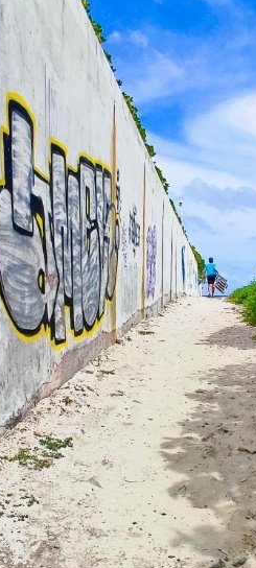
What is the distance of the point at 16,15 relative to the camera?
11.0 ft

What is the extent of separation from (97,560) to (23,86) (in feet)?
9.01

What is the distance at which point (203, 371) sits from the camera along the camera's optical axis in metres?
5.37

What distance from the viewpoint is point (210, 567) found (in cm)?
206

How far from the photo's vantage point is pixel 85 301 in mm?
5000

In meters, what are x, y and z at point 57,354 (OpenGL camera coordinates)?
(-0.53, -0.56, -4.04)

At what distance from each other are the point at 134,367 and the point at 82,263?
1.30 metres

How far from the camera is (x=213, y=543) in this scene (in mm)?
2227

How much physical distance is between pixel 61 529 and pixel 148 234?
28.1 feet

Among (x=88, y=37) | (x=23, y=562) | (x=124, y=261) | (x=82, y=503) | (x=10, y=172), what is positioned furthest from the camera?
(x=124, y=261)

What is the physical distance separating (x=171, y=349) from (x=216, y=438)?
3.44 metres

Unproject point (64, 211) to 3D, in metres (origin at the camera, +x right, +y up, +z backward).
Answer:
(-0.49, 0.55, -4.28)

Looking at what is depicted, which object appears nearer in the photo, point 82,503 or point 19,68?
point 82,503

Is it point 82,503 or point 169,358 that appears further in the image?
point 169,358

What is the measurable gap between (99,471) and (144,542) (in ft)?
2.31

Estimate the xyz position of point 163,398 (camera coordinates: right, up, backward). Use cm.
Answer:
(30, -99, -439)

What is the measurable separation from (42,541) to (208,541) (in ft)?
2.41

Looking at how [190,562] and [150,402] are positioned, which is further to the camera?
[150,402]

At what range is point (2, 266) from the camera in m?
3.04

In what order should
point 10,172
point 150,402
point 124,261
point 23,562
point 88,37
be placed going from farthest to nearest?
point 124,261 > point 88,37 > point 150,402 > point 10,172 > point 23,562

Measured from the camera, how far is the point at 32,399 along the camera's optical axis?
11.4 feet

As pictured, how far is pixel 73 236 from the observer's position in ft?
15.1

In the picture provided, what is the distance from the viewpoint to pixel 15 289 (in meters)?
3.23
